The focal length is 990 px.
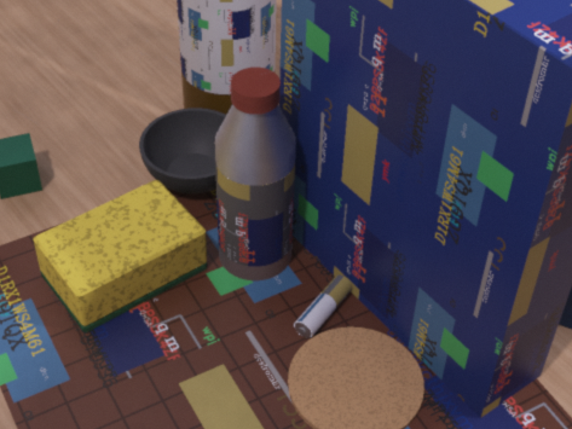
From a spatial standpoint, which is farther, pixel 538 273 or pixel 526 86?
pixel 538 273

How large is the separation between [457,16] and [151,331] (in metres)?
0.304

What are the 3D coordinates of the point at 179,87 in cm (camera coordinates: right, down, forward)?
(-9.1, -10.8, 84.1)

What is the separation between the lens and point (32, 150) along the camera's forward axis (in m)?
0.734

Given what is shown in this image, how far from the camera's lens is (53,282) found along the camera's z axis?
0.665 m

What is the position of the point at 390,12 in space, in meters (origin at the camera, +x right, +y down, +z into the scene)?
(0.054, -0.105, 0.516)

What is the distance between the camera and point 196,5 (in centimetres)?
72.0

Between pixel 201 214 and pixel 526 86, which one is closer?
pixel 526 86

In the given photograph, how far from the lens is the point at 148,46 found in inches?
34.70

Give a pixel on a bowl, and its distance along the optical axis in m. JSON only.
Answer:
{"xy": [183, 149], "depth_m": 0.775}

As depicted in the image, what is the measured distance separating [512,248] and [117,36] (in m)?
0.492

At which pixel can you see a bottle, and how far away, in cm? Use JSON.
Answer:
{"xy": [255, 179], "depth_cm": 62.2}

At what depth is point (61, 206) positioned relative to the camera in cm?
73.8

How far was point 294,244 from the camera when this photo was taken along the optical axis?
2.349 feet

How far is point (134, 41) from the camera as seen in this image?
88.6cm

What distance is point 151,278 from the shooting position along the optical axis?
0.663 m

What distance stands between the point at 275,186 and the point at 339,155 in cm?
4.6

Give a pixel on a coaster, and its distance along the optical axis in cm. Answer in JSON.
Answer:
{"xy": [356, 384], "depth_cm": 62.8}

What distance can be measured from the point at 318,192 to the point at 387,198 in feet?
0.252

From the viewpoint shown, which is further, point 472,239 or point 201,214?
point 201,214
